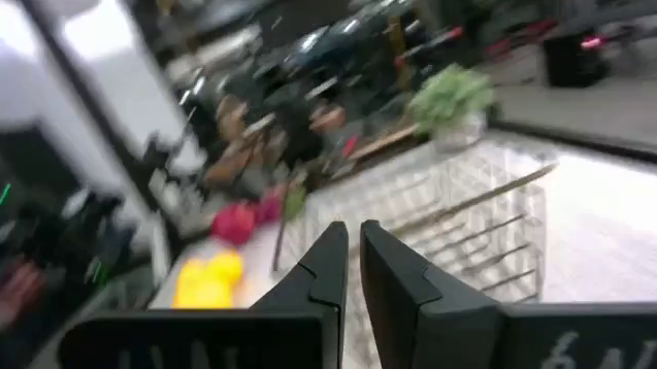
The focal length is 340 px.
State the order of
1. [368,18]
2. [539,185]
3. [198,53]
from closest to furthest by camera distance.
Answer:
1. [539,185]
2. [198,53]
3. [368,18]

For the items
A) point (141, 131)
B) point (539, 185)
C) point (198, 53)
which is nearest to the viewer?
point (539, 185)

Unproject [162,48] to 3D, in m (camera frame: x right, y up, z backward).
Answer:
(-1.624, 1.326, -3.233)

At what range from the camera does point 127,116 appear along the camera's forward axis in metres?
2.610

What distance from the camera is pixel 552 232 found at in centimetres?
34.1

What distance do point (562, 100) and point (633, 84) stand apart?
1.448ft

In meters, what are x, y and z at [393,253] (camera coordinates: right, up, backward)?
(0.016, -0.017, -0.081)

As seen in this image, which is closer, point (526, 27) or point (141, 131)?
point (141, 131)

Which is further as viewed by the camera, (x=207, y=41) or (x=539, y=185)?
(x=207, y=41)

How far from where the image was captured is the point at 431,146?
2.349 feet

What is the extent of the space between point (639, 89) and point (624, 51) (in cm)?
94.1

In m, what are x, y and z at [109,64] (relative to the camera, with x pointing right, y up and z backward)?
(-1.702, 0.935, -2.566)

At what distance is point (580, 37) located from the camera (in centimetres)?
269.6

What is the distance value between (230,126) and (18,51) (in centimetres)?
129.7

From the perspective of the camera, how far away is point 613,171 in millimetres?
387

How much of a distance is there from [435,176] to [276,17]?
152.79 inches

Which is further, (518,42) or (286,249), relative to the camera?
(518,42)

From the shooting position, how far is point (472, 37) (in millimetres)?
4294

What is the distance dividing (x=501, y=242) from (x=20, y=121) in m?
2.660

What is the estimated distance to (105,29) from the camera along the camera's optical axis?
8.535ft

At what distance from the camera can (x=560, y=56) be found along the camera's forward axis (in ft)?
9.501

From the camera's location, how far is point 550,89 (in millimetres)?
3138

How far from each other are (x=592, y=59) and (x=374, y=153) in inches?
119.48
